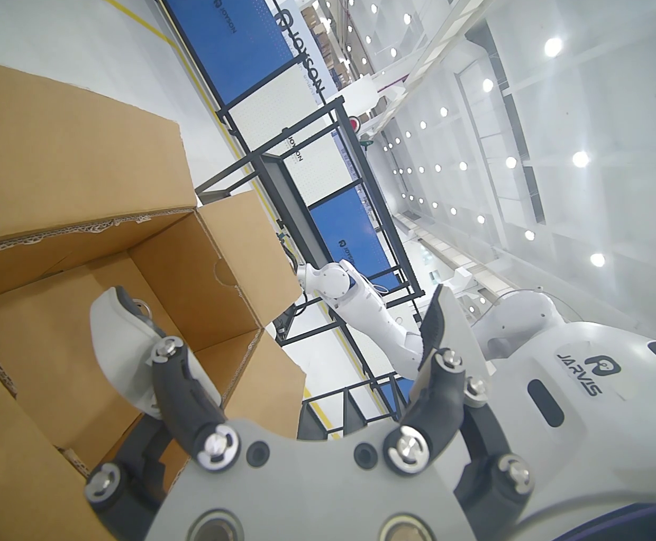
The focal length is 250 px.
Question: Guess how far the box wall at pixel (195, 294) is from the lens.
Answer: About 1.4 feet.

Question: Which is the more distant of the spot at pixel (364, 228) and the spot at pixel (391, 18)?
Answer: The spot at pixel (391, 18).

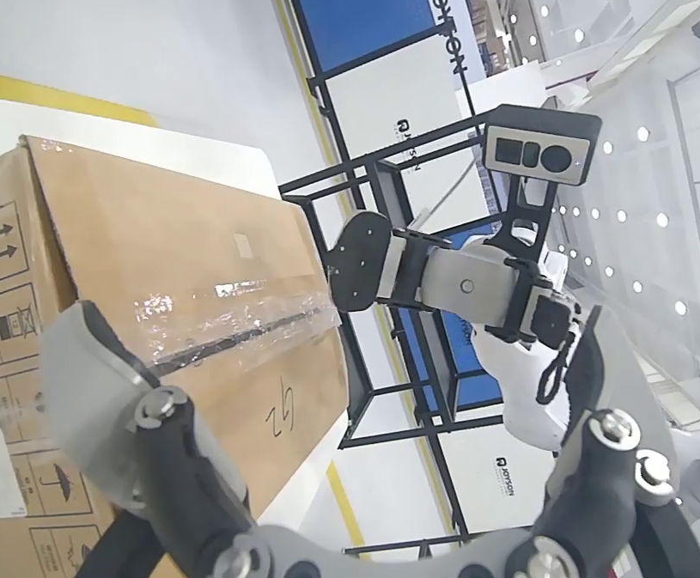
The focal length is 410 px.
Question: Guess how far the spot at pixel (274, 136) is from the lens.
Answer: About 7.7 feet.

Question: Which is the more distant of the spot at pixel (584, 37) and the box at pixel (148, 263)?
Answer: The spot at pixel (584, 37).

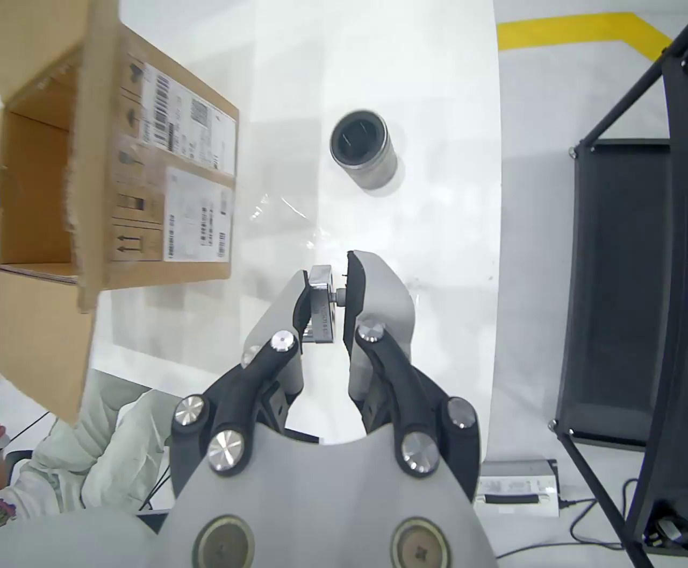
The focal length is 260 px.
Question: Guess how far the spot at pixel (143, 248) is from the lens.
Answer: About 0.8 feet.

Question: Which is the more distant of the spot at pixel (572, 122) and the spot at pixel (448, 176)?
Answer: The spot at pixel (572, 122).

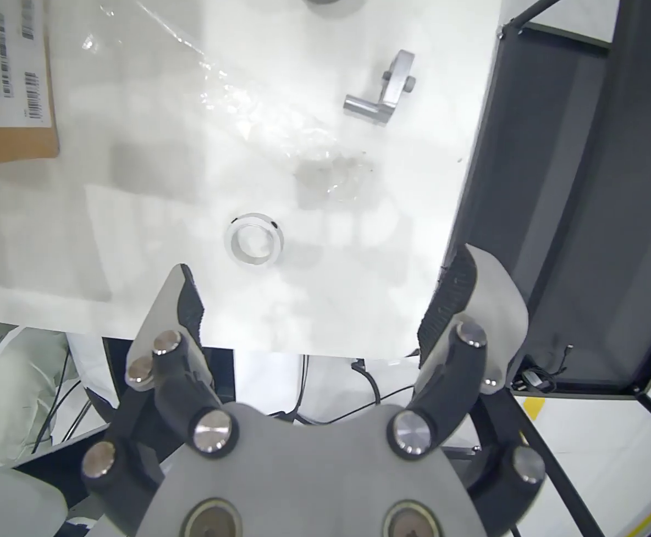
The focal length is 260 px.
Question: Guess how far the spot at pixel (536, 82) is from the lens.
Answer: About 2.0 feet.

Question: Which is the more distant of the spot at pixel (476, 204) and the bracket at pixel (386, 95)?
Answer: The spot at pixel (476, 204).

